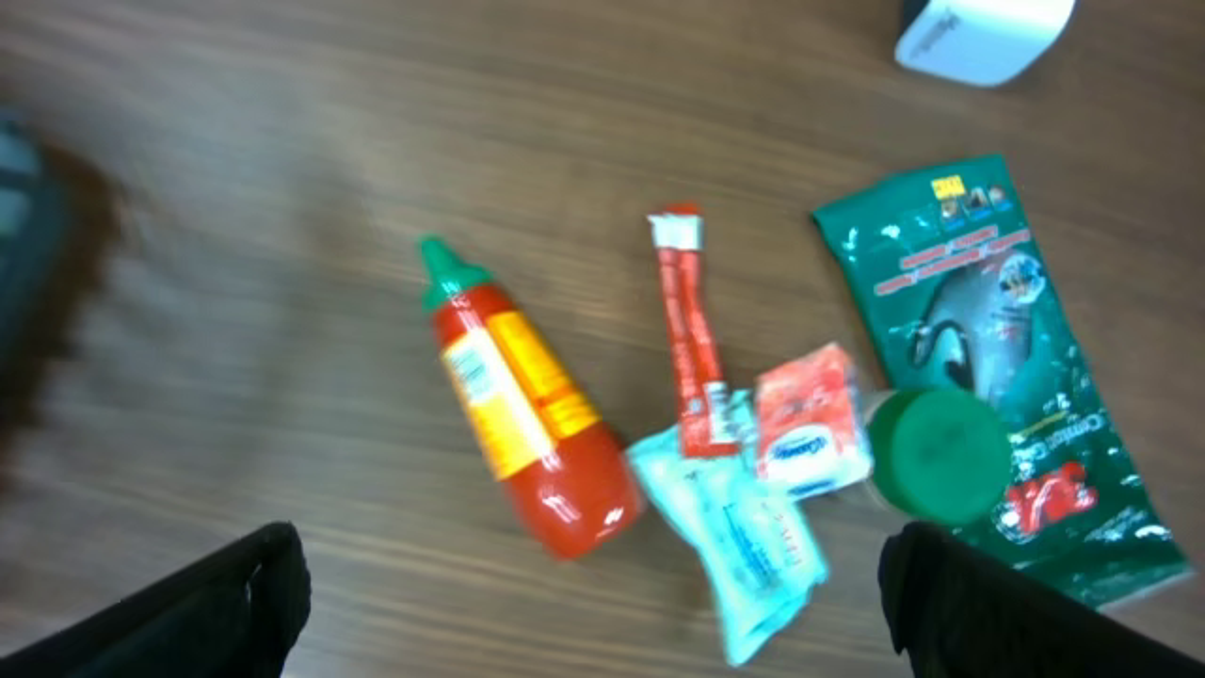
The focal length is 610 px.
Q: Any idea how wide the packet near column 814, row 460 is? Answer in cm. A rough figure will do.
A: Approx. 5 cm.
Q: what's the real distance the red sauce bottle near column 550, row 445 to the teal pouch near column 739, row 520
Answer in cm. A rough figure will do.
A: Approx. 11 cm.
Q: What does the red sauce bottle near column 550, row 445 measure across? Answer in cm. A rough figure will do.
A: Approx. 5 cm.
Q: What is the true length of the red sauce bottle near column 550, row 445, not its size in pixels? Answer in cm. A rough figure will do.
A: Approx. 18 cm.
